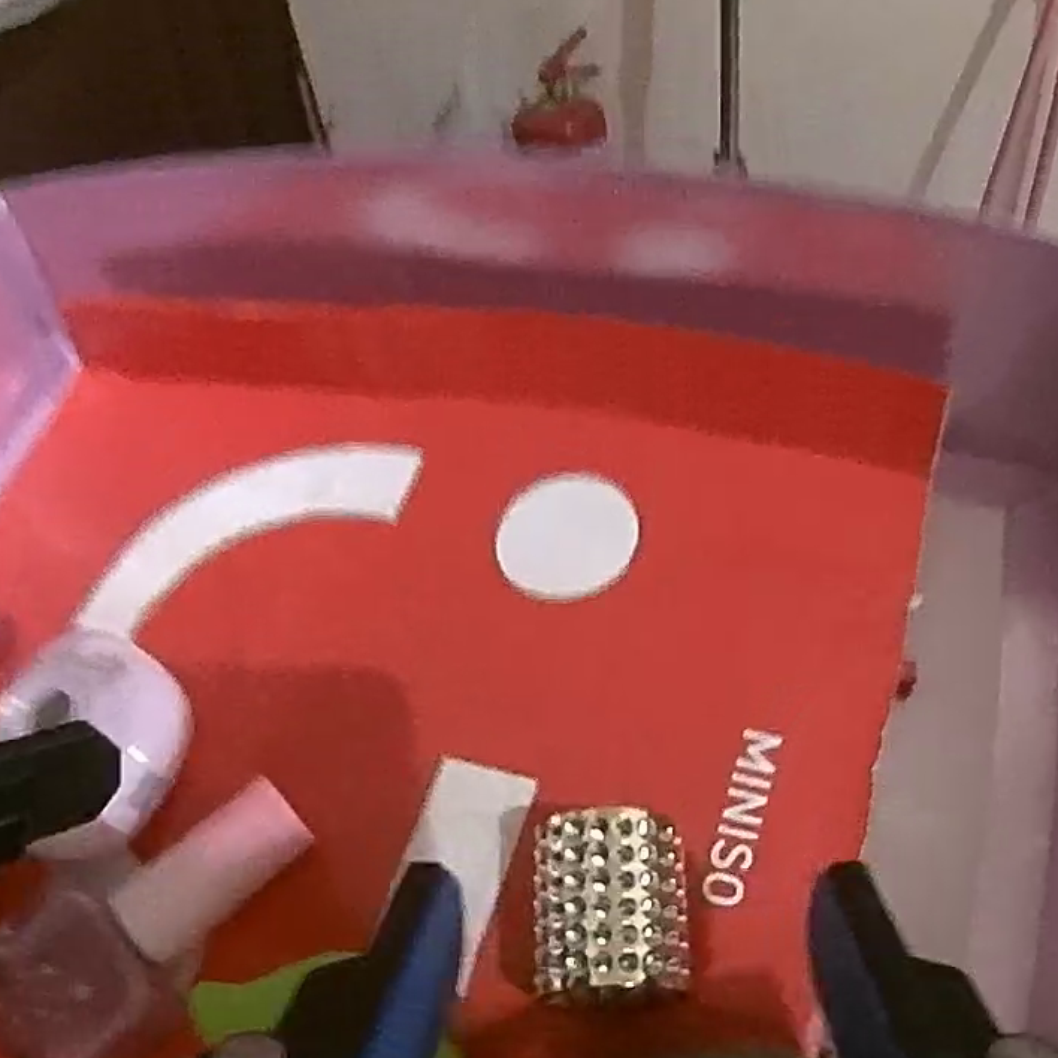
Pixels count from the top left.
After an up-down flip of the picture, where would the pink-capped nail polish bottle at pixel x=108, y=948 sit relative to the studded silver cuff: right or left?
left

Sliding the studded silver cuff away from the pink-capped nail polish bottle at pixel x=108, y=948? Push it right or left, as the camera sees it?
right

